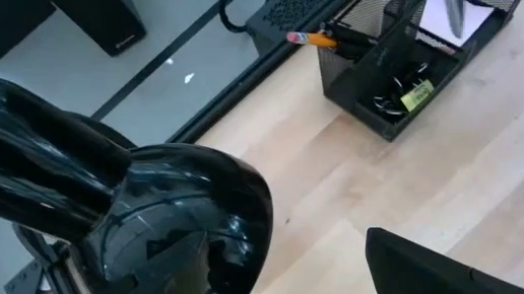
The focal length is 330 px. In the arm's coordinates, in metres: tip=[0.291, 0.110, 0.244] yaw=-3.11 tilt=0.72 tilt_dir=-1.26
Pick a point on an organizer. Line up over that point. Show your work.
Organizer: at (358, 83)
Going straight down, the gripper lands at: (323, 279)
Offset right in the picture ≈ 0.055 m
Offset up in the picture ≈ 0.202 m
Picture right, in the arm's axes = (cos(yaw), sin(yaw)) = (cos(-3.11), sin(-3.11)) = (-1.000, -0.032)
Picture up, in the arm's axes = (-sin(yaw), cos(yaw)) = (0.032, -1.000)
Move = offset right * picture right + offset up * picture up = 0.055 * (-1.000, -0.032) + 0.202 * (0.032, -1.000) = (-0.049, -0.204) m
New position = tip + move = (0.291, 0.110) + (-0.049, -0.204) = (0.242, -0.094) m
Distance to move = sqrt((-0.049)^2 + (-0.204)^2) = 0.210 m
Lined up before moving (within 0.02 m)? 0.210 >= 0.02, so no
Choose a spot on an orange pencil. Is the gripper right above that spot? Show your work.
Orange pencil: at (320, 41)
Going straight down, the gripper lands at: (323, 279)
Offset right in the picture ≈ 0.019 m
Offset up in the picture ≈ 0.206 m
Picture right, in the arm's axes = (cos(yaw), sin(yaw)) = (cos(-3.11), sin(-3.11)) = (-1.000, -0.032)
Picture up, in the arm's axes = (-sin(yaw), cos(yaw)) = (0.032, -1.000)
Move = offset right * picture right + offset up * picture up = 0.019 * (-1.000, -0.032) + 0.206 * (0.032, -1.000) = (-0.012, -0.207) m
New position = tip + move = (0.291, 0.110) + (-0.012, -0.207) = (0.279, -0.097) m
Distance to move = sqrt((-0.012)^2 + (-0.207)^2) = 0.207 m
Lined up (within 0.02 m)? 0.207 >= 0.02, so no
